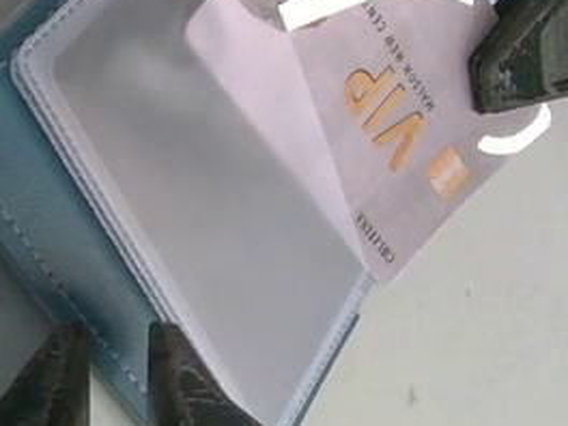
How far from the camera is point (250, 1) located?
0.539ft

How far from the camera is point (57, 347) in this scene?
0.126m

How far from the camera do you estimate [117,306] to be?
0.147m

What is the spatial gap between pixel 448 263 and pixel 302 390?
77 millimetres

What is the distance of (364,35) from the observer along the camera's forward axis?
0.598 feet

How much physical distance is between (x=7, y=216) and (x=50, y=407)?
41 mm

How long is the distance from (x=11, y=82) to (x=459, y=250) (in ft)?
0.494

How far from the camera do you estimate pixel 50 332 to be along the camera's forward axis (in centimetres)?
14.6

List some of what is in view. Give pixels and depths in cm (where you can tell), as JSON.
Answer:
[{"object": "pale card", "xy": [381, 67], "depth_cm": 18.7}, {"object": "clear sleeve", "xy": [158, 143]}]

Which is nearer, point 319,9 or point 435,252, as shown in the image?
point 319,9

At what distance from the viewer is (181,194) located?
0.155m

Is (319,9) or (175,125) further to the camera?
(319,9)

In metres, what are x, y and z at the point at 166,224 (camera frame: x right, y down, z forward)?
(-0.020, 0.002, 0.152)

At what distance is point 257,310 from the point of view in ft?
0.564

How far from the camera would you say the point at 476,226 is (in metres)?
0.259

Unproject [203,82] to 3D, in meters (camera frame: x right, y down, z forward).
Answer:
(-0.014, -0.022, 0.158)

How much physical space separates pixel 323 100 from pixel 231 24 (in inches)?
1.04

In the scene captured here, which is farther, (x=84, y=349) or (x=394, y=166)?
(x=394, y=166)
